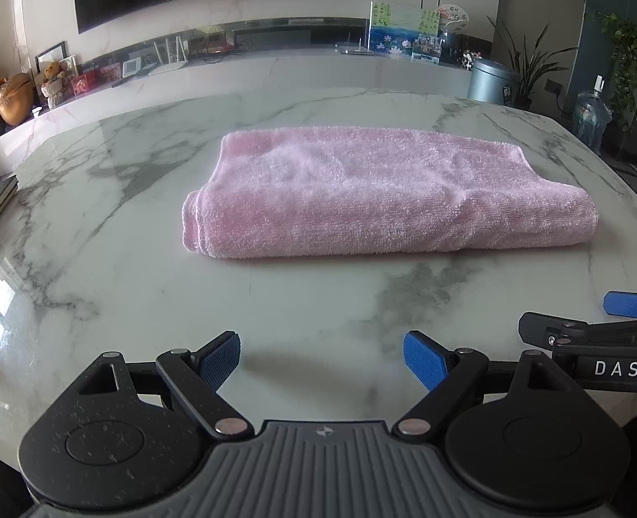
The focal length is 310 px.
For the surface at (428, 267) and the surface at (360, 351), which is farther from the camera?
The surface at (428, 267).
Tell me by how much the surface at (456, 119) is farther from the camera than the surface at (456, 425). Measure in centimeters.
34.3 cm.
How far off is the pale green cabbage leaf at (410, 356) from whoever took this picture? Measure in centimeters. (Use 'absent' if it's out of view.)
absent
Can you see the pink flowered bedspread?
No.
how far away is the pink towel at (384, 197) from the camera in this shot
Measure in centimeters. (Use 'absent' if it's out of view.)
19.2 cm.
